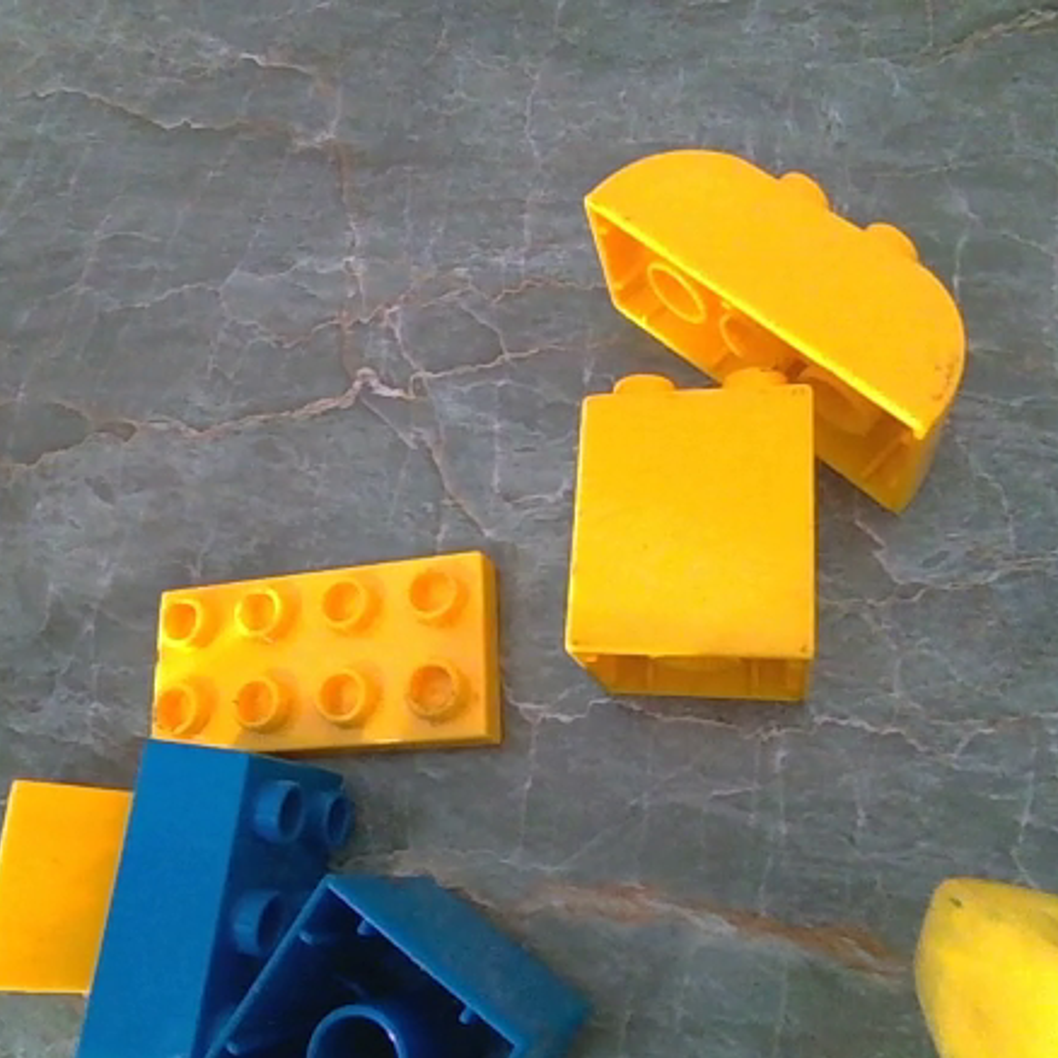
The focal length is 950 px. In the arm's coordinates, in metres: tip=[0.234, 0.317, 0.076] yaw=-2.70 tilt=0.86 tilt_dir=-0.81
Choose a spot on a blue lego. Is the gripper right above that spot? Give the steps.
Blue lego: pixel (402, 1032)
Going straight down, the gripper lands at: (579, 921)
Gap right in the picture ≈ -0.012 m
Gap up in the picture ≈ -0.012 m
Picture right, in the arm's axes = (cos(yaw), sin(yaw)) = (cos(-2.70), sin(-2.70)) = (-0.904, -0.427)
Picture up, in the arm's axes = (-sin(yaw), cos(yaw)) = (0.427, -0.904)
Move = gap right * picture right + gap up * picture up = -0.012 * (-0.904, -0.427) + (-0.012) * (0.427, -0.904) = (0.006, 0.016) m
Goal = tip + move = (0.234, 0.317) + (0.006, 0.016) = (0.240, 0.333) m
Distance to move = sqrt(0.006^2 + 0.016^2) = 0.017 m
Lined up (within 0.02 m)? 0.017 < 0.02, so yes
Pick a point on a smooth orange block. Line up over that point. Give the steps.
Smooth orange block: pixel (730, 259)
Going straight down, the gripper lands at: (579, 921)
Gap right in the picture ≈ 0.035 m
Gap up in the picture ≈ 0.091 m
Picture right, in the arm's axes = (cos(yaw), sin(yaw)) = (cos(-2.70), sin(-2.70)) = (-0.904, -0.427)
Picture up, in the arm's axes = (-sin(yaw), cos(yaw)) = (0.427, -0.904)
Move = gap right * picture right + gap up * picture up = 0.035 * (-0.904, -0.427) + 0.091 * (0.427, -0.904) = (0.007, -0.097) m
Goal = tip + move = (0.234, 0.317) + (0.007, -0.097) = (0.241, 0.220) m
Distance to move = sqrt(0.007^2 + (-0.097)^2) = 0.097 m
Lined up before the move (within 0.02 m)? 0.097 >= 0.02, so no
